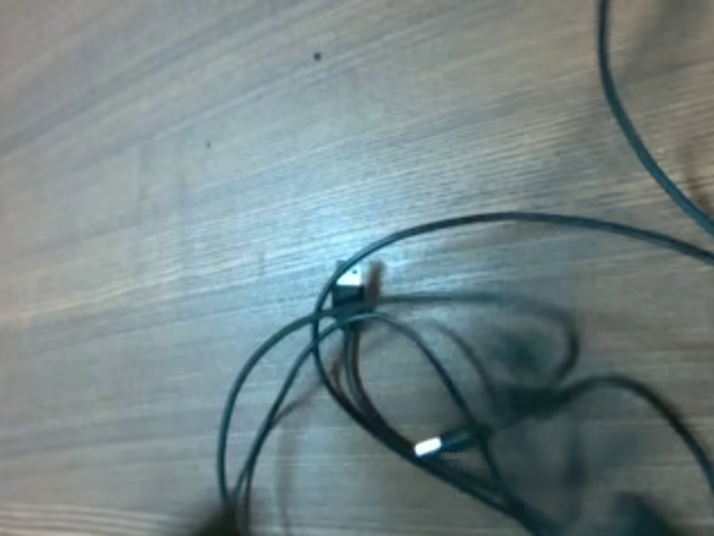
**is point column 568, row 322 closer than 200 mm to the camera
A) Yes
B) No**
B) No

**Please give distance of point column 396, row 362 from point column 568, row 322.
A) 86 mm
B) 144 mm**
A) 86 mm

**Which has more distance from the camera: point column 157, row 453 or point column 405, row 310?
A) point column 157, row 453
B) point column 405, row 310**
A) point column 157, row 453

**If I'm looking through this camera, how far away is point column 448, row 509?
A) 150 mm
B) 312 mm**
B) 312 mm

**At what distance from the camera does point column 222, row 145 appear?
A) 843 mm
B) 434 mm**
B) 434 mm

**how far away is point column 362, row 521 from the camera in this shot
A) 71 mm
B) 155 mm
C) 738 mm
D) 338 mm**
D) 338 mm

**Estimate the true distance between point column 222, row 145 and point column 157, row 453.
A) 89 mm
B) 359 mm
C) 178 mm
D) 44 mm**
C) 178 mm

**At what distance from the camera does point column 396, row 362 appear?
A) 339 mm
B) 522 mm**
A) 339 mm

